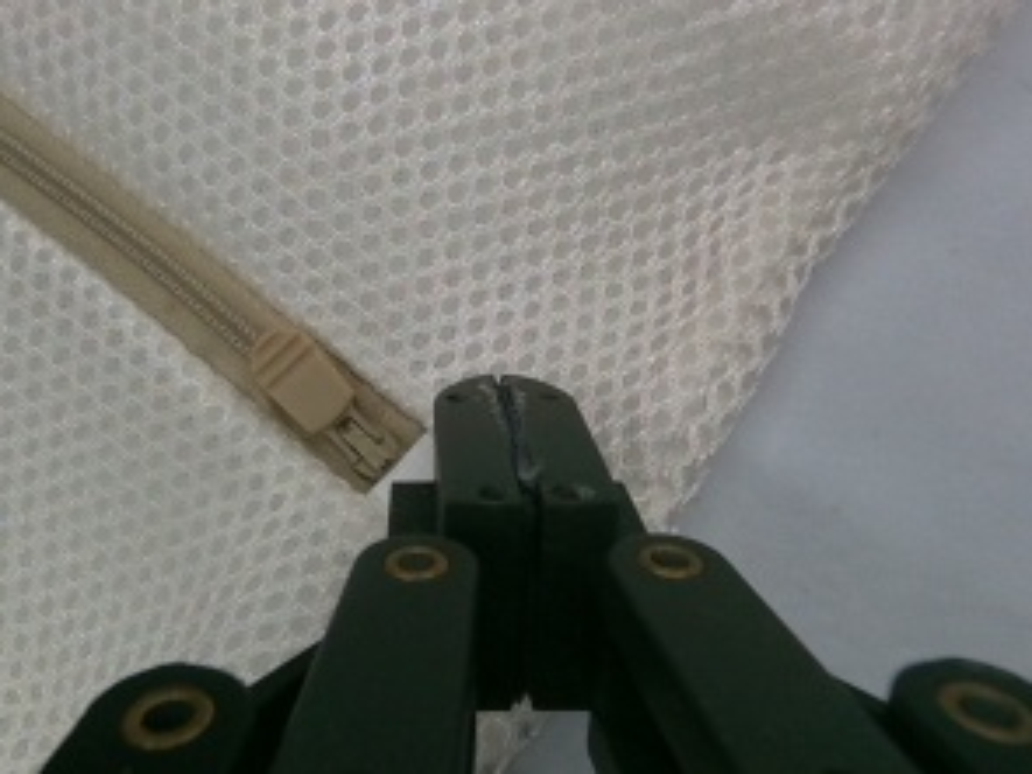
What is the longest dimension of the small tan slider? Roughly 1.5 cm.
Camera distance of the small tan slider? Roughly 10.3 cm.
